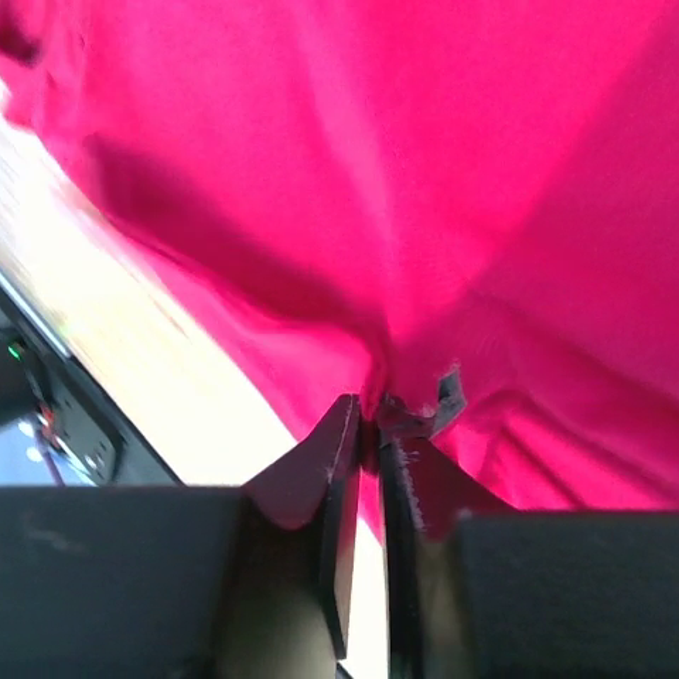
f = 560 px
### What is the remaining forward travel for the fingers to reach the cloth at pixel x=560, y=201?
2.5 centimeters

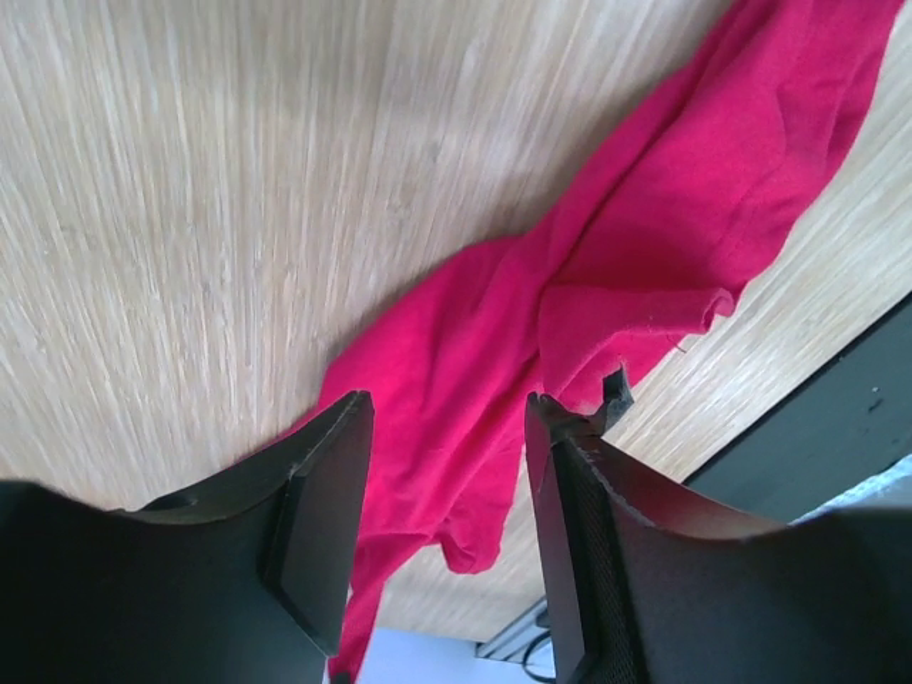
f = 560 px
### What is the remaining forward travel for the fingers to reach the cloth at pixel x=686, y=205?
9.4 centimeters

